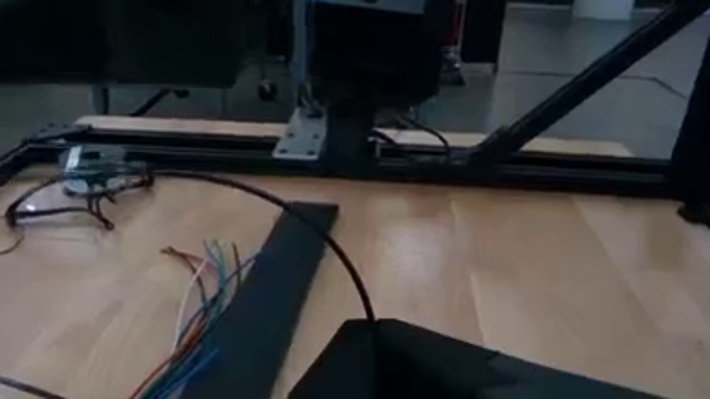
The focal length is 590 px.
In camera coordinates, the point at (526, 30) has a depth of 5261 millimeters.
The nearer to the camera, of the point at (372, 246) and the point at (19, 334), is the point at (19, 334).
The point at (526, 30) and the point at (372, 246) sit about 5173 millimeters from each other.
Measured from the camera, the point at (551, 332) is 419 millimeters away.
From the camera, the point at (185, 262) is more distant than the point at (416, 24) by 295 millimeters.
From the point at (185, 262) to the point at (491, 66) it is 3849 millimeters.
